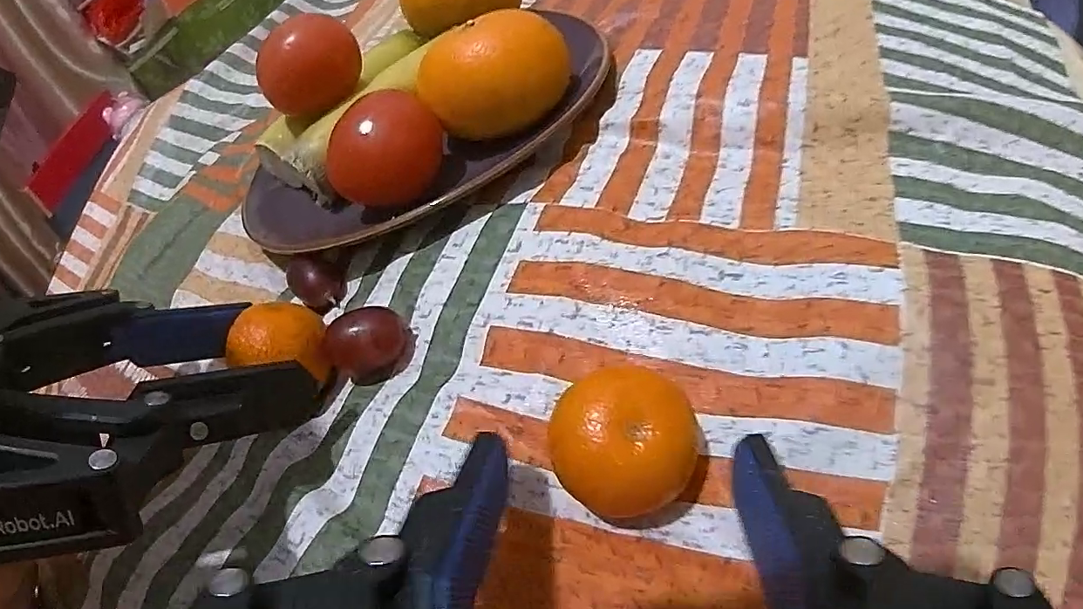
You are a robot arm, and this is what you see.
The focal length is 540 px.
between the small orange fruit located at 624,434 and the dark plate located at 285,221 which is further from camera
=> dark plate
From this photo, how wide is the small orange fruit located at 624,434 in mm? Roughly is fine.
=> 33
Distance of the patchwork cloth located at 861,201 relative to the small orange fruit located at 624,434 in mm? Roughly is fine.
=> 116
